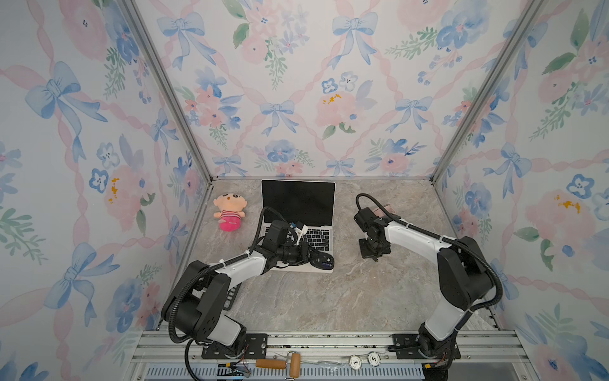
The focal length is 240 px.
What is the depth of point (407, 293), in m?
0.867
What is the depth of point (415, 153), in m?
1.149
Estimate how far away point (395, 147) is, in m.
1.123
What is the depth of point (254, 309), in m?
0.828
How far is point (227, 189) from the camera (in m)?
1.181
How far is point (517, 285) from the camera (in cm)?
77.6
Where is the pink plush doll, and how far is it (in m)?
(231, 206), 1.035 m
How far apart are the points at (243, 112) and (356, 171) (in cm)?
62.2
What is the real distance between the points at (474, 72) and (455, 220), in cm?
62.0
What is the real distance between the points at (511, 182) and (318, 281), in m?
0.746
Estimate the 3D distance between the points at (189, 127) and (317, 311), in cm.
90.8
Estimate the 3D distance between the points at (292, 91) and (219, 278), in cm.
75.4
